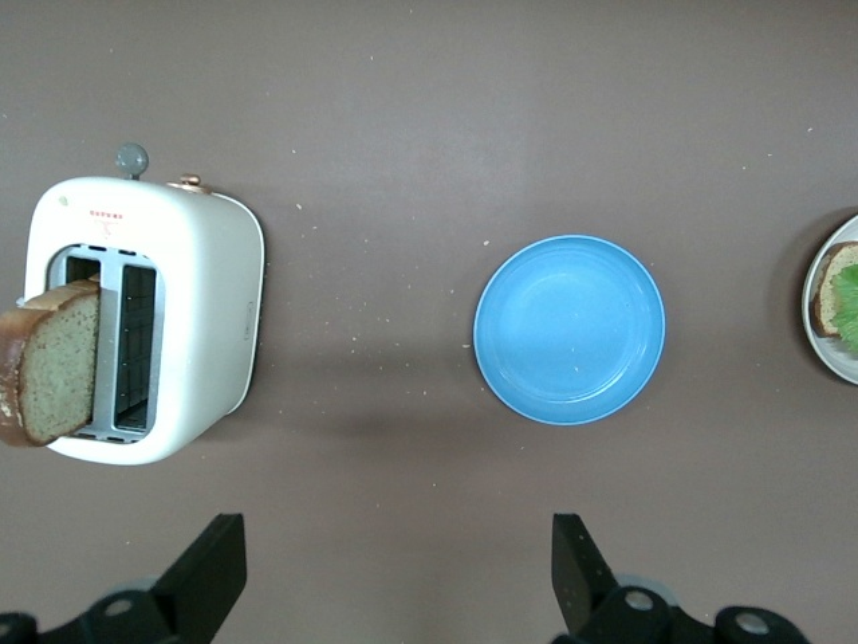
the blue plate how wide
I'd put it at 19.7 cm.
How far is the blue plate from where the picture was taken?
About 55.1 cm.
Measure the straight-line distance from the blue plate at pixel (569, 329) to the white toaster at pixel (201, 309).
Roughly 35.7 cm in a straight line.
